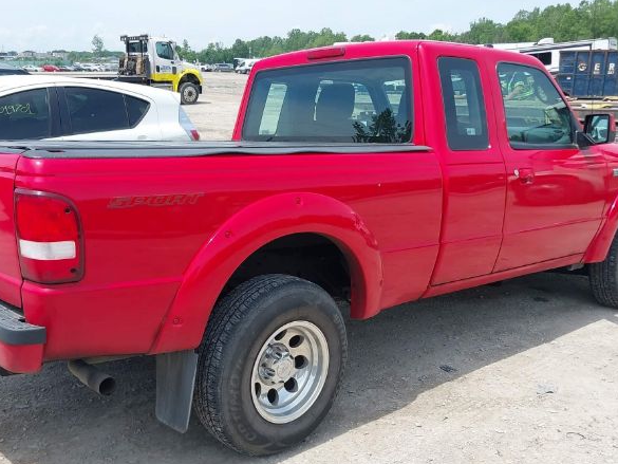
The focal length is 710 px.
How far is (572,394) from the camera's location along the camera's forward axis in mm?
4236

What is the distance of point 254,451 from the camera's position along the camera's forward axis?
10.9ft

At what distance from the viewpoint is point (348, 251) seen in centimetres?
360

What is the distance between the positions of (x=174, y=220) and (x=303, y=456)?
1401mm

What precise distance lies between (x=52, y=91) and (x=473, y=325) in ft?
14.7

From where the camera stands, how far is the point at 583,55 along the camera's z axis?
29.1 meters

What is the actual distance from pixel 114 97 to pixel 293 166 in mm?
4484

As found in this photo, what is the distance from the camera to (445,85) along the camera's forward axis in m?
4.27

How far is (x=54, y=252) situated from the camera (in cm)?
256

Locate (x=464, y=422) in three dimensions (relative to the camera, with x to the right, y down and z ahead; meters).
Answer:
(0.84, 1.03, 3.85)

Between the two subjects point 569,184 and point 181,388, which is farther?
point 569,184

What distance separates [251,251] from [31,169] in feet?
3.30

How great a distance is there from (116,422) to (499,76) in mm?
3147

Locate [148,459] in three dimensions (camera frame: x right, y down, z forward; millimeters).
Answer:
(-779, 1102, 3368)

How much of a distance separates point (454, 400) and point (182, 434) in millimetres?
1589

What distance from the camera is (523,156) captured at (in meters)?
4.62

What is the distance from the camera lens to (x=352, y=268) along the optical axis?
370cm

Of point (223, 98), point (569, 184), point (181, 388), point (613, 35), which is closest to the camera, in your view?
point (181, 388)

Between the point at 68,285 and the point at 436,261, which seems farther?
the point at 436,261

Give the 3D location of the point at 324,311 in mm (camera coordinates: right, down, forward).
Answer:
(77, 388, 3464)

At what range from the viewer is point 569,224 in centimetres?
507

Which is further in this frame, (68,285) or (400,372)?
(400,372)

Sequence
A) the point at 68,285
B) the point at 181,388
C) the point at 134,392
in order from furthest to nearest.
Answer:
the point at 134,392, the point at 181,388, the point at 68,285
